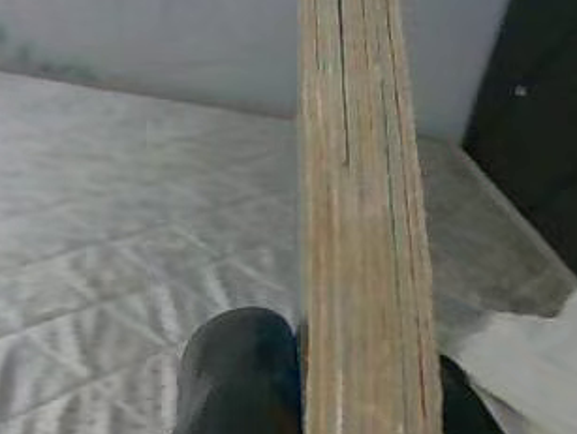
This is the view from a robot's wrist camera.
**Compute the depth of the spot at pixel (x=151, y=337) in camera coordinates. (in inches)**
About 29.2 in.

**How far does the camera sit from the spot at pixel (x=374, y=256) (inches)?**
The camera is 3.0 in from the spot at pixel (x=374, y=256).

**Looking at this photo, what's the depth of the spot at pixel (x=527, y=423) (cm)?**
Somewhere near 61.0 cm.

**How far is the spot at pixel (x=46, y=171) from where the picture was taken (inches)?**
Close to 39.8 in.

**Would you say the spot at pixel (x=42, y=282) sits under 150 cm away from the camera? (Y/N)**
Y.

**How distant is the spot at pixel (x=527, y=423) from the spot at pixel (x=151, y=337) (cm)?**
35.9 cm or so.

